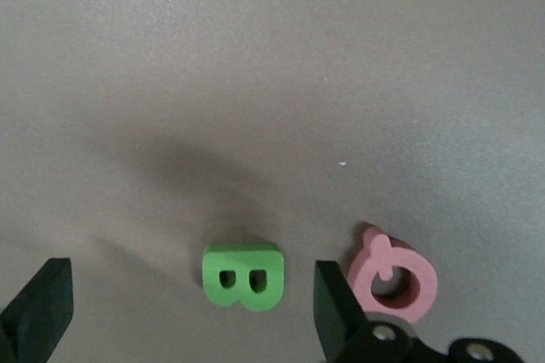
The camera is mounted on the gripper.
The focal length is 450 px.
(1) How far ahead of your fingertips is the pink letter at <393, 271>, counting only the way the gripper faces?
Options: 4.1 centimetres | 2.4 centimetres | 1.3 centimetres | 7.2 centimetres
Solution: 1.3 centimetres
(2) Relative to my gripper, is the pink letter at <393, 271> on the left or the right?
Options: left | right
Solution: right
